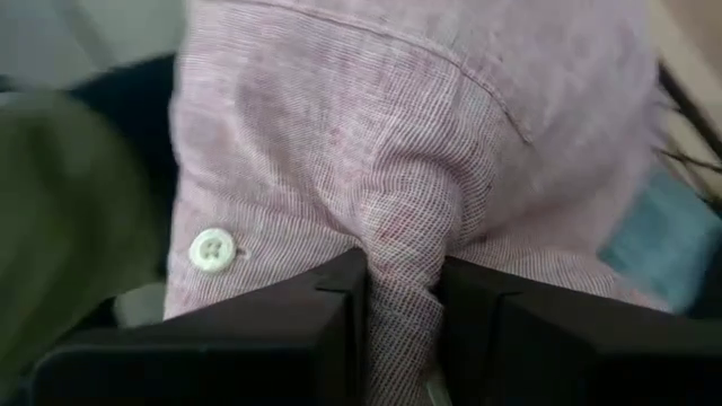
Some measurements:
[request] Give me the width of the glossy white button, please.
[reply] 12 mm
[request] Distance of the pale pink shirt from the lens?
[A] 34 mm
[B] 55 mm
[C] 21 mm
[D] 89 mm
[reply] D
